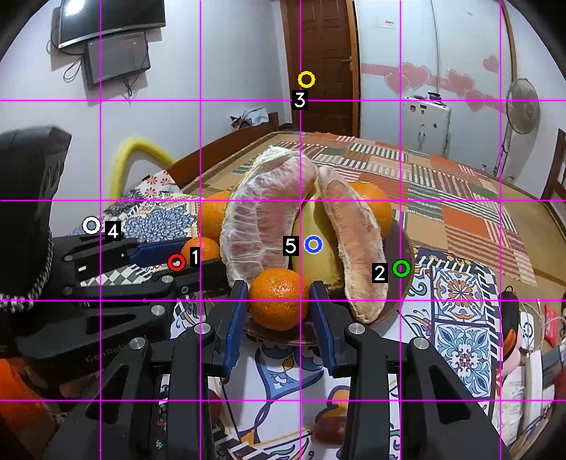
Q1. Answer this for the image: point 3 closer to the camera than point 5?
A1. no

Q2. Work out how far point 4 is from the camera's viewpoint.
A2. 440 millimeters, roughly.

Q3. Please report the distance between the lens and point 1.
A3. Around 218 millimeters.

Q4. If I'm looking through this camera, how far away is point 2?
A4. The depth is 158 millimeters.

